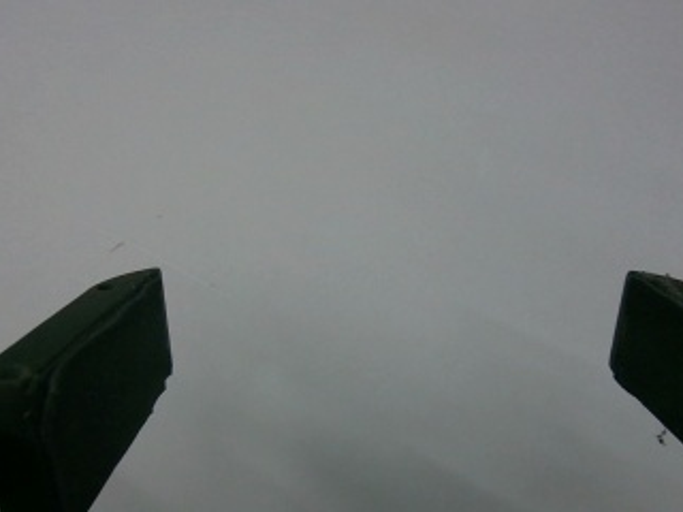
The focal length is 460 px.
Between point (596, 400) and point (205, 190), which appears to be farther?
point (205, 190)

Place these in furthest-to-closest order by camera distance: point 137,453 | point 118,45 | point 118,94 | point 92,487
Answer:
point 118,45 > point 118,94 > point 137,453 > point 92,487

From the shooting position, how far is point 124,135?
8.44 inches

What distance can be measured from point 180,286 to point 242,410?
51 mm

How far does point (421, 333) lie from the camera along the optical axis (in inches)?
5.84

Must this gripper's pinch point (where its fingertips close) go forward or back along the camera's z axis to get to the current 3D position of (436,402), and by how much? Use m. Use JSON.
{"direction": "forward", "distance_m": 0.022}

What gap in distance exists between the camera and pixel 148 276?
0.09m

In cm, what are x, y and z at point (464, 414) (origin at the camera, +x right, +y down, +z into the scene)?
(3.5, 4.5, 13.1)

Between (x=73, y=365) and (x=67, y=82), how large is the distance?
0.24 metres

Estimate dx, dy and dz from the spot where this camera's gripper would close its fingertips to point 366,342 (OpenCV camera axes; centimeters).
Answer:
(-0.2, 1.9, 3.4)

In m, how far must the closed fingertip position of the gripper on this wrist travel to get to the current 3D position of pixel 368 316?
0.04

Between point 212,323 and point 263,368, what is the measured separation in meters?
0.02

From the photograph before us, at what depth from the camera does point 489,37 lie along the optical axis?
284mm

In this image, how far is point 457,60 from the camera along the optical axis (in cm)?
26.4

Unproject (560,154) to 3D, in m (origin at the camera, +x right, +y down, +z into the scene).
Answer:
(0.100, -0.046, 0.210)

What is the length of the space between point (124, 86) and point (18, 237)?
108mm

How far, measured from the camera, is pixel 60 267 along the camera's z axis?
0.16m

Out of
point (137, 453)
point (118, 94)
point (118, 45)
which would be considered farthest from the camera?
point (118, 45)

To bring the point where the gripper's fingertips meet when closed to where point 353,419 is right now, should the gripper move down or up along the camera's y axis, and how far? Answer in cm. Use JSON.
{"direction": "down", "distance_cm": 3.8}

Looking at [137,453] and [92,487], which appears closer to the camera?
[92,487]

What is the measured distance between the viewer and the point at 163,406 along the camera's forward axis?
0.13 m

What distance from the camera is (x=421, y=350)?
145mm

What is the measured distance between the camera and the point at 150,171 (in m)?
0.20

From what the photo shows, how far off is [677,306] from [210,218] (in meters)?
0.15

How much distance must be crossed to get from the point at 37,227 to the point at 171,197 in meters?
0.05

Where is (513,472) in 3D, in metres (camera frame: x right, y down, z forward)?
(0.046, 0.057, 0.122)

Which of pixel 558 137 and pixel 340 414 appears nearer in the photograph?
pixel 340 414
